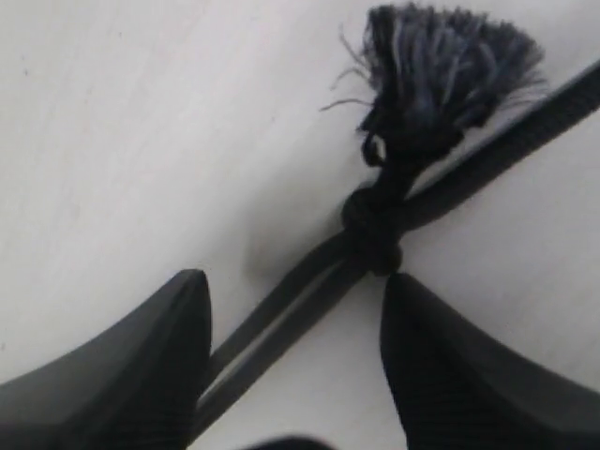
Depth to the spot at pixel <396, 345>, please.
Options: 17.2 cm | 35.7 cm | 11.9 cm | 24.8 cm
11.9 cm
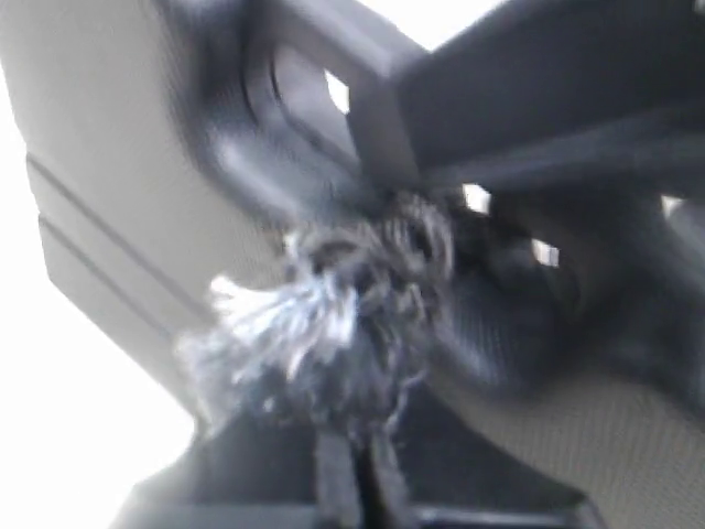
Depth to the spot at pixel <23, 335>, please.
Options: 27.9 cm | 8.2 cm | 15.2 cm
27.9 cm
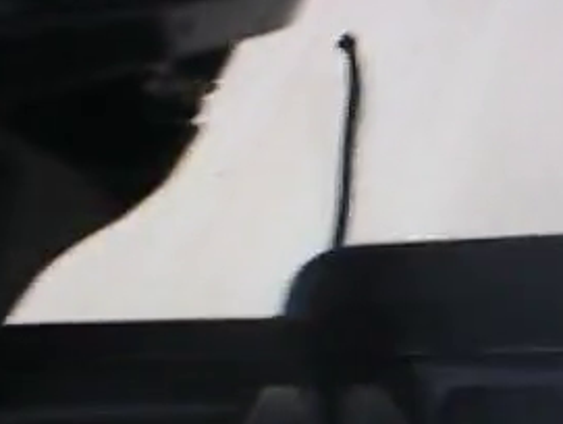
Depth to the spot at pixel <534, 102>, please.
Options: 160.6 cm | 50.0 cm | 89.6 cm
50.0 cm
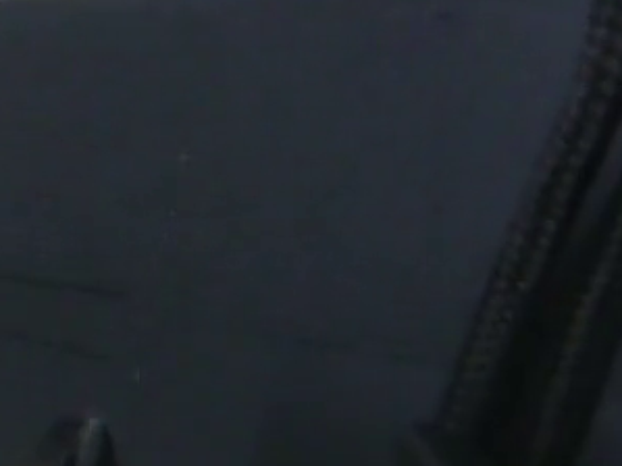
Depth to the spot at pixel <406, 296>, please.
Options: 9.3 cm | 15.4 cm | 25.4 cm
15.4 cm
